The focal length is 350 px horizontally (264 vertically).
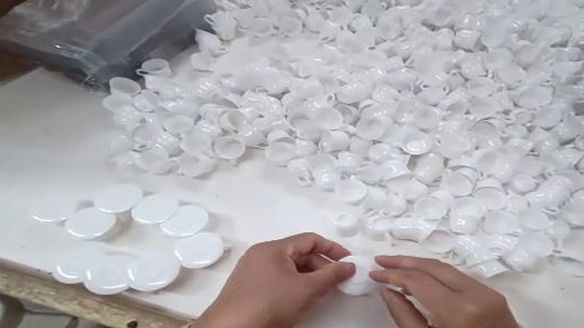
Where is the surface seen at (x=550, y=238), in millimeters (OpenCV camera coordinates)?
(229, 87, 274)

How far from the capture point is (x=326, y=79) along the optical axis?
0.396 meters

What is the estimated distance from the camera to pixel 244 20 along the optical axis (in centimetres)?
52.4

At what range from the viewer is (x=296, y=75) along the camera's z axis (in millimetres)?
421

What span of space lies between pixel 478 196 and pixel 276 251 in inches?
7.92

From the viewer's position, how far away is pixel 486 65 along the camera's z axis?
392mm

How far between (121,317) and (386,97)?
0.360 m

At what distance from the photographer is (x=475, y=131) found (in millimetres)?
353

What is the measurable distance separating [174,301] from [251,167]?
17.6 centimetres

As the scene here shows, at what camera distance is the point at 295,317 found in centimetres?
20.6

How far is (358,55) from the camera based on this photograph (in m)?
0.455

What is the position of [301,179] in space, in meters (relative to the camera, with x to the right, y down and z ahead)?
(0.011, 0.021, 0.353)

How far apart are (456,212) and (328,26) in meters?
0.376

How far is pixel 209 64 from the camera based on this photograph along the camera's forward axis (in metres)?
0.475

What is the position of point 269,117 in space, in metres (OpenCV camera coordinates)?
(-0.021, -0.064, 0.395)

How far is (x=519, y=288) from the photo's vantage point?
269 millimetres

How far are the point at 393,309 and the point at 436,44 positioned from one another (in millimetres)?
400
